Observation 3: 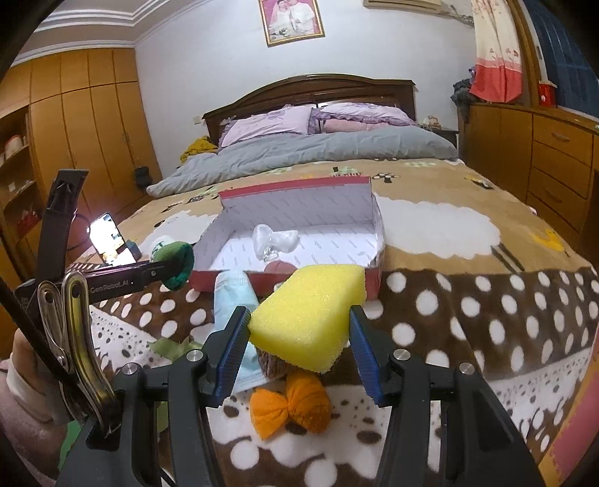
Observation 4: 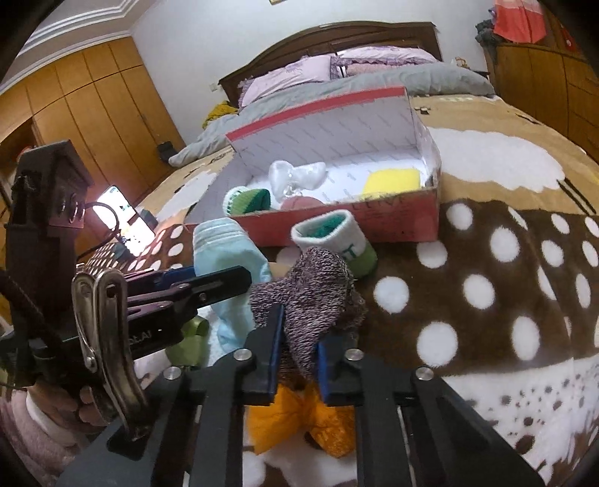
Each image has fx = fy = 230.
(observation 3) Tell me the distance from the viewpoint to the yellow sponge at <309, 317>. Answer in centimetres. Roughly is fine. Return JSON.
{"value_cm": 11}
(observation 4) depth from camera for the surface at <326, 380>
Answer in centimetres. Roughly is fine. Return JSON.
{"value_cm": 7}
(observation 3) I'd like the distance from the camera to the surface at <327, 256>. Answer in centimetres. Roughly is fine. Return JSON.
{"value_cm": 33}
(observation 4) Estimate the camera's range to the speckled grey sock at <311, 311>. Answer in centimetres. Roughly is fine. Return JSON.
{"value_cm": 10}
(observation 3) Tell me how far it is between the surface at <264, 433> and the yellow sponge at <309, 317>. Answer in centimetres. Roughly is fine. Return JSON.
{"value_cm": 13}
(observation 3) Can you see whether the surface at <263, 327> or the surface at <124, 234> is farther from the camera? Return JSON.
{"value": "surface at <124, 234>"}
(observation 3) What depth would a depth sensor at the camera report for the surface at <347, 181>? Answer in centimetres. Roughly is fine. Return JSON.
{"value_cm": 33}
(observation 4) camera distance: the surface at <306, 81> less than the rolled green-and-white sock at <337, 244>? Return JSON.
{"value": false}
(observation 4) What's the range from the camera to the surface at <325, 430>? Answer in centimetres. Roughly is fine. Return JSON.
{"value_cm": 9}
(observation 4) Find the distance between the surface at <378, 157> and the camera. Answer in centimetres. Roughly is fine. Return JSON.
{"value_cm": 27}
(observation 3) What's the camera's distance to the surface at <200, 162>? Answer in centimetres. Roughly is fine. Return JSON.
{"value_cm": 134}
